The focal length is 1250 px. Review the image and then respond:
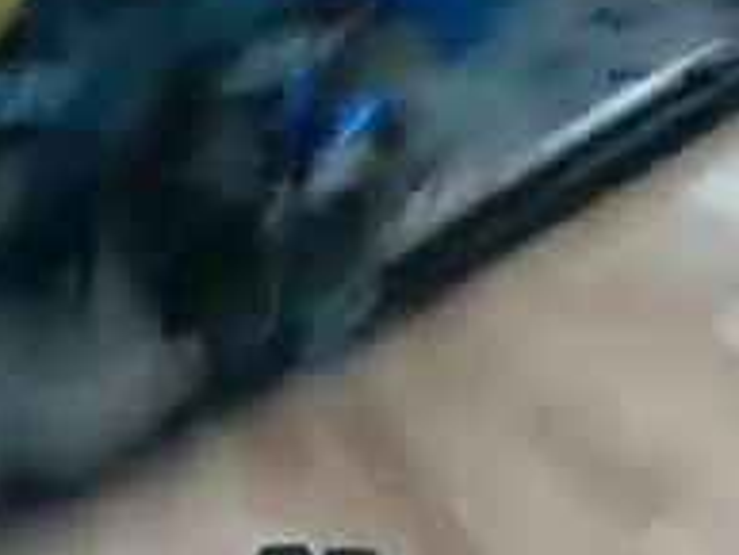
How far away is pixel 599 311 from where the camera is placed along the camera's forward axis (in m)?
0.616

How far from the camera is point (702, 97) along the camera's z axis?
79.3cm

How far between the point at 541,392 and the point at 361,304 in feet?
0.734

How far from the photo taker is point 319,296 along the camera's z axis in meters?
0.782

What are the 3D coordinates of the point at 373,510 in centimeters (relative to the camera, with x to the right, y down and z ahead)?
(0.1, 10.2, 54.2)

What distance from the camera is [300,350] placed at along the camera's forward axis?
77.2 cm

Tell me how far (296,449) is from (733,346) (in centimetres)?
22.8

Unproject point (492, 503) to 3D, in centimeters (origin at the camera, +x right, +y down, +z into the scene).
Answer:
(4.8, 9.0, 50.0)

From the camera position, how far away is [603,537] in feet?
1.451

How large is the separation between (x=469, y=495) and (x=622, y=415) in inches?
2.72

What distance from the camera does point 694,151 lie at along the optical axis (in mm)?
749

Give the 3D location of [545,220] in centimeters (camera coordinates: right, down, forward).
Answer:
(10.3, -3.3, 77.5)

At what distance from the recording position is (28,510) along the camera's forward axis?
763mm

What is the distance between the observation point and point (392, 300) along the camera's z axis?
774 mm

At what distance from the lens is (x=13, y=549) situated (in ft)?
2.355

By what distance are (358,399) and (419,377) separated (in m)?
0.036

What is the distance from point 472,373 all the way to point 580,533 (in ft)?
0.591
